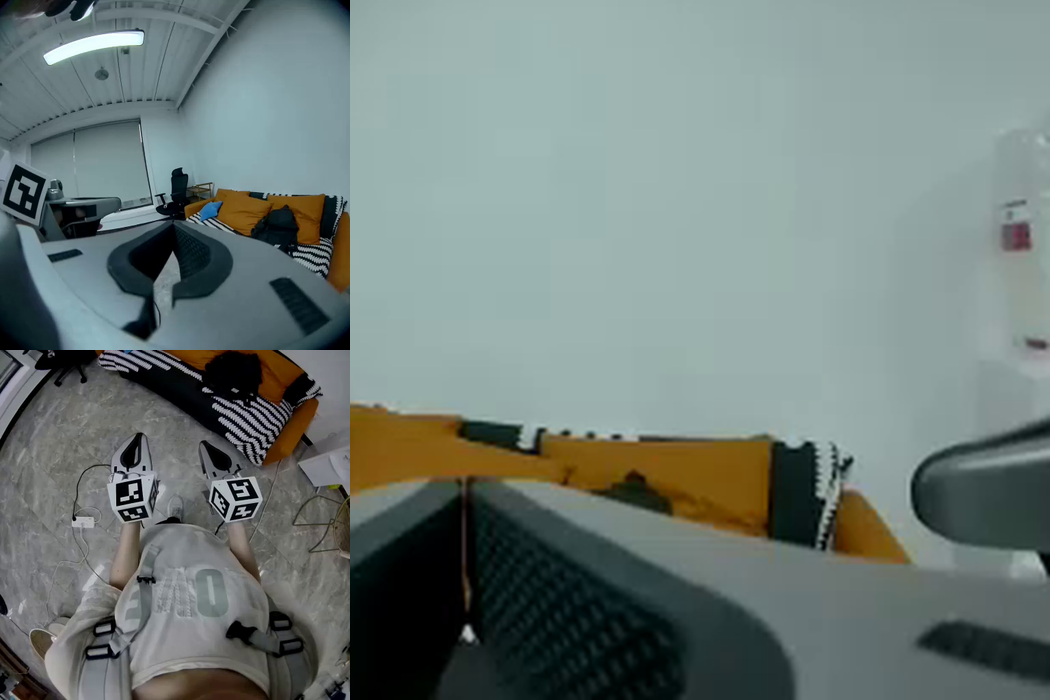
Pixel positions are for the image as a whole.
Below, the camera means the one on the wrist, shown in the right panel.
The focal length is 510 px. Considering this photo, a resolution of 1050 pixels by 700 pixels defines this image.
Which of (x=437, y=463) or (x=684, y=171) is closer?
(x=437, y=463)

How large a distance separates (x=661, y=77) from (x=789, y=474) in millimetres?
1002

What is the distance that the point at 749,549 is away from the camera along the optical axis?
0.307ft

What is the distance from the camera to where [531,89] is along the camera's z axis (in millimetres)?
1223

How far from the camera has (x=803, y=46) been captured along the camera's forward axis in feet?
4.057

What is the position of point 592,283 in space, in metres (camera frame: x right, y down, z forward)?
(-0.260, -0.163, 1.295)

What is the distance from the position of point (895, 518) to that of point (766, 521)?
37.7 cm

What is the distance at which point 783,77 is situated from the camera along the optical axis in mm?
1246

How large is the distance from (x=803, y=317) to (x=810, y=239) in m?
0.183

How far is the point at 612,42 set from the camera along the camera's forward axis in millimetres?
1216

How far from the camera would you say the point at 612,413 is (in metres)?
1.338

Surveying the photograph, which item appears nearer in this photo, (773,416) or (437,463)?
(437,463)

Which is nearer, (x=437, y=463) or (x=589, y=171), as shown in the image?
(x=437, y=463)

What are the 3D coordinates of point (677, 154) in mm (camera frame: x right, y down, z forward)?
(-32, -476, 1261)

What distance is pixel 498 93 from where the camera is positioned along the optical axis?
1219mm

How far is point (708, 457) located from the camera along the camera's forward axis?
4.014ft

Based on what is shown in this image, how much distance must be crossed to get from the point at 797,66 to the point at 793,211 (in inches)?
14.32
